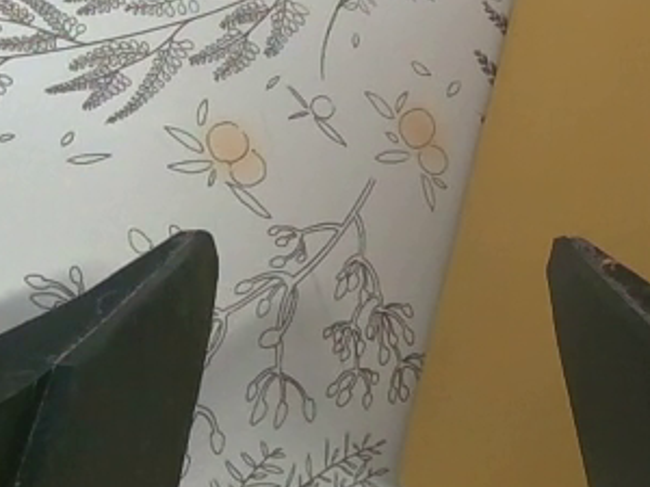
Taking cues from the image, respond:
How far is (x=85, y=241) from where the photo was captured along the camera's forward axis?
0.612 ft

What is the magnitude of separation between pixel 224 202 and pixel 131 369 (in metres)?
0.099

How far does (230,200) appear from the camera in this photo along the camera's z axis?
8.05 inches

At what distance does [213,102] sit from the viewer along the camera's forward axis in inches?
8.10

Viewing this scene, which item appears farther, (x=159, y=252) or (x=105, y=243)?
(x=105, y=243)

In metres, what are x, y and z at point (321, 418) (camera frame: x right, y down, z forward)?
(0.000, 0.041, 0.208)

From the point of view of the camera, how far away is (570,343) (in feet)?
0.443

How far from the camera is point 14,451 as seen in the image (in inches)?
3.05

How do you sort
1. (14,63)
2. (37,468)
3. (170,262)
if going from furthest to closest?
1. (14,63)
2. (170,262)
3. (37,468)

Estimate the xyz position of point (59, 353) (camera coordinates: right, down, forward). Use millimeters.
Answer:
(-28, 12, 95)

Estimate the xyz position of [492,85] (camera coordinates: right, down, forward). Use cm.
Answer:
(5.1, -4.8, 25.2)

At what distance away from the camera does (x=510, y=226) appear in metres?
0.208

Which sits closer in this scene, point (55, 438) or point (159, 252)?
point (55, 438)

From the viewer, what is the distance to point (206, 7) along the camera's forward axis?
209 millimetres

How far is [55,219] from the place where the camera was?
184mm

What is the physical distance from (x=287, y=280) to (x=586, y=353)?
3.81 inches

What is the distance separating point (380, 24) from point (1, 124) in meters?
0.105

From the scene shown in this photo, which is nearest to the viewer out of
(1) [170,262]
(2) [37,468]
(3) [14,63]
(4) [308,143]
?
(2) [37,468]

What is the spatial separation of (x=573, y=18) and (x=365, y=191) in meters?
0.072

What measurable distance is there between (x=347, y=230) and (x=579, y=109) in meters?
0.066

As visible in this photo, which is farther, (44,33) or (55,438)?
(44,33)

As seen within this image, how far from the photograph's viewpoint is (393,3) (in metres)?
0.238

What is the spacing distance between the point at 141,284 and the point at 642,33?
0.130m
